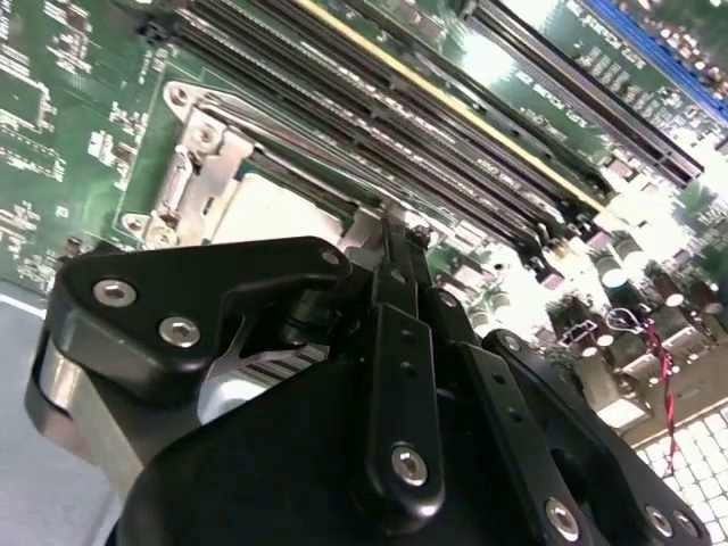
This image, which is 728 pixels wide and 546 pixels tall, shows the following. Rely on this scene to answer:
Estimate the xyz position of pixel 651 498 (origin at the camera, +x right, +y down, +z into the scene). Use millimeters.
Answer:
(52, 41, 81)

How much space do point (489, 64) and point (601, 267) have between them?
0.087 meters

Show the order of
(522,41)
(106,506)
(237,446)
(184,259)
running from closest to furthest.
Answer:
(237,446) < (184,259) < (522,41) < (106,506)

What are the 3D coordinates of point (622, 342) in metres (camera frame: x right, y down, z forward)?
(0.109, 0.030, 0.187)

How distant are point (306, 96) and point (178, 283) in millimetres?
79

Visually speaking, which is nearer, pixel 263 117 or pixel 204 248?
pixel 204 248

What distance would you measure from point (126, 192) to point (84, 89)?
0.036 meters

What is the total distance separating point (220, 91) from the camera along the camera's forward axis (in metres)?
0.137

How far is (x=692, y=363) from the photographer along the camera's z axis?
174mm

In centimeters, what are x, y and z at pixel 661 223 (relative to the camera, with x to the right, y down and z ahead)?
(10.5, -1.7, 15.7)

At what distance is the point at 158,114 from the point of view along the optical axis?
144mm

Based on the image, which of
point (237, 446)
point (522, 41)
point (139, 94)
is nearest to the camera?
point (237, 446)

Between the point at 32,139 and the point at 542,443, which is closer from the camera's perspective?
the point at 542,443

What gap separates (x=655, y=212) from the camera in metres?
0.155

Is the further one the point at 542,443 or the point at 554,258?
the point at 554,258

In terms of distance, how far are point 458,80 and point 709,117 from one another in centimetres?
7.7

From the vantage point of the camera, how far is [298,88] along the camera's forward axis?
13.3 cm

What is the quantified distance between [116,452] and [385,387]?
42mm

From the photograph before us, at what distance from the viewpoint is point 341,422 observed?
2.91 inches

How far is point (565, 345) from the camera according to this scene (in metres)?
0.180

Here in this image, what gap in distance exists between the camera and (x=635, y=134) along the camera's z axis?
0.129m

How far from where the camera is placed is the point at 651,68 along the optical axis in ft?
0.416
